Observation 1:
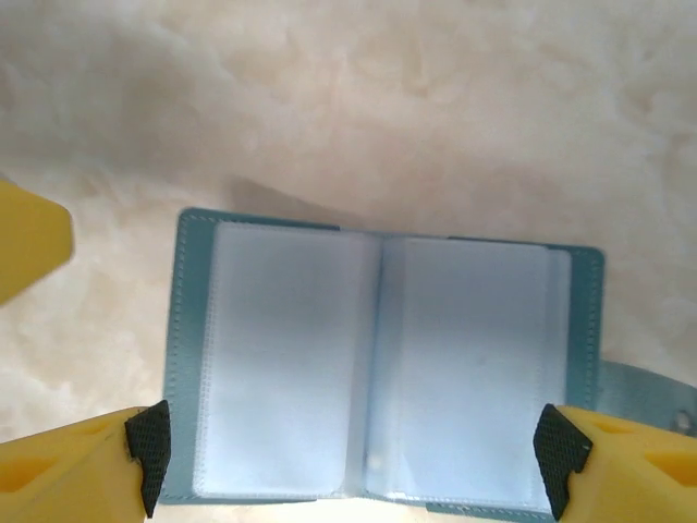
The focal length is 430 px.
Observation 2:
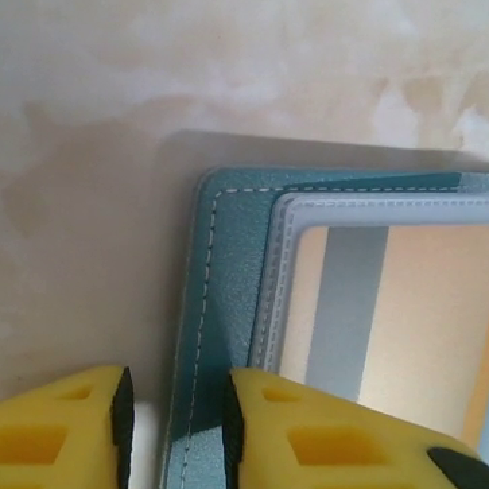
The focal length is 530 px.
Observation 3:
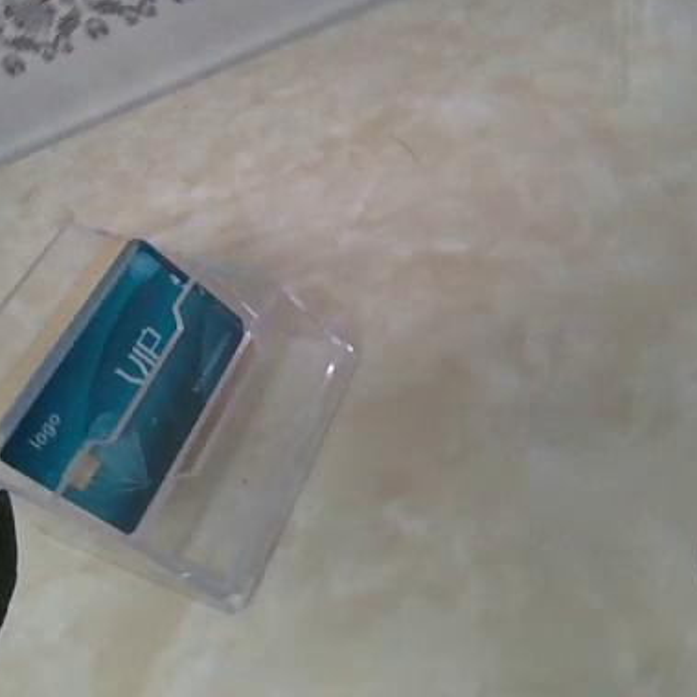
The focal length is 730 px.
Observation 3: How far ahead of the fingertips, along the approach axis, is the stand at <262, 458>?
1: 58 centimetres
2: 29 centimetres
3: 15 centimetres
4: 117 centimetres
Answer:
3
